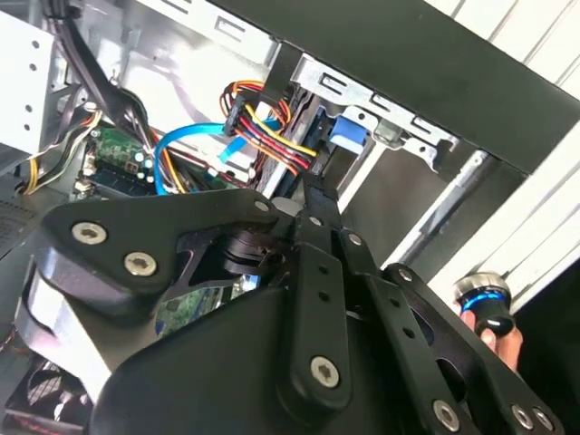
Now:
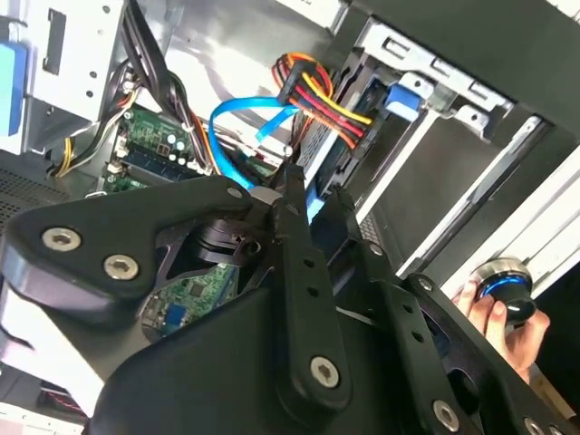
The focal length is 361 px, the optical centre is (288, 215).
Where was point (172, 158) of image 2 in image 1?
[141, 176]
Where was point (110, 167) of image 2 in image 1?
[77, 185]
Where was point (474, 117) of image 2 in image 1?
[422, 149]
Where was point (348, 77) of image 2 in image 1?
[303, 102]
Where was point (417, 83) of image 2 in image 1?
[361, 116]
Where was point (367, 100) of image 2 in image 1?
[318, 128]
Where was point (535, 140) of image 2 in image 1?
[483, 172]
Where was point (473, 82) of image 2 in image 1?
[415, 116]
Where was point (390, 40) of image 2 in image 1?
[326, 76]
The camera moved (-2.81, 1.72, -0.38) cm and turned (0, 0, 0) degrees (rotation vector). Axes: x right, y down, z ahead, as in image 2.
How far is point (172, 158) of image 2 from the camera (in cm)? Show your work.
Same point in image 1: (141, 176)
Lens distortion: small
Without the rotation = (141, 176) rotated by (0, 0, 0) degrees = (141, 176)
Disparity in x = 141 − 172 = -31 px
Pixels from centre = 141 − 288 = -147 px
Depth = (focal length × move right − pixels from centre × move ahead) / disparity = (361 × (-2.81) − (-147) × (-0.38)) / (-31) = (-1014.41 − 55.86) / (-31) = -1070.27 / (-31) = 34.5 cm
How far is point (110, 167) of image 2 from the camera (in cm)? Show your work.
Same point in image 1: (77, 185)
Lens distortion: small
Without the rotation = (77, 185) rotated by (0, 0, 0) degrees = (77, 185)
Disparity in x = 77 − 110 = -33 px
Pixels from centre = 77 − 288 = -211 px
Depth = (focal length × move right − pixels from centre × move ahead) / disparity = (361 × (-2.81) − (-211) × (-0.38)) / (-33) = (-1014.41 − 80.18) / (-33) = -1094.59 / (-33) = 33.2 cm
